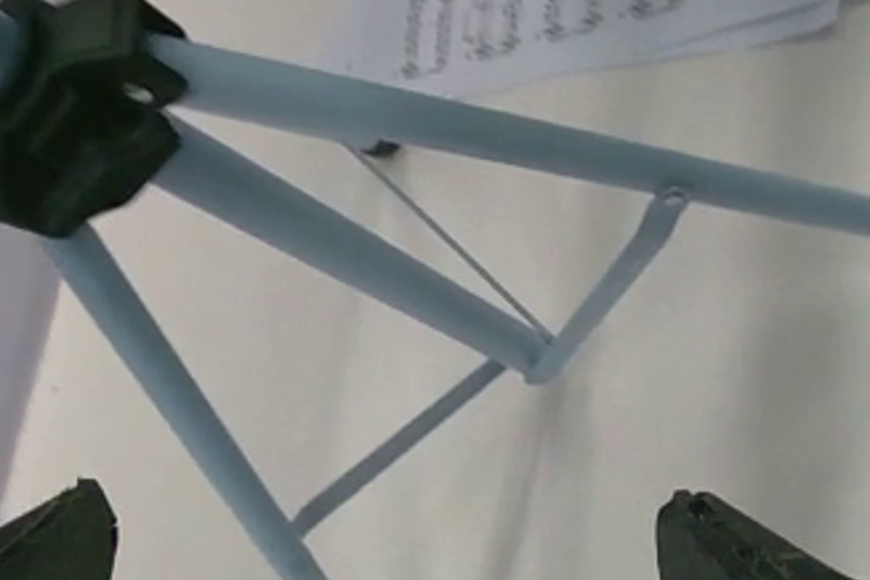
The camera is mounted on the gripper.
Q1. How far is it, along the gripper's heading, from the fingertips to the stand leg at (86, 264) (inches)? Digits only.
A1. 3.7

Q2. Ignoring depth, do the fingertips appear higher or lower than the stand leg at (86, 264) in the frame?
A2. Lower

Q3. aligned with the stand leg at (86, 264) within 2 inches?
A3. No

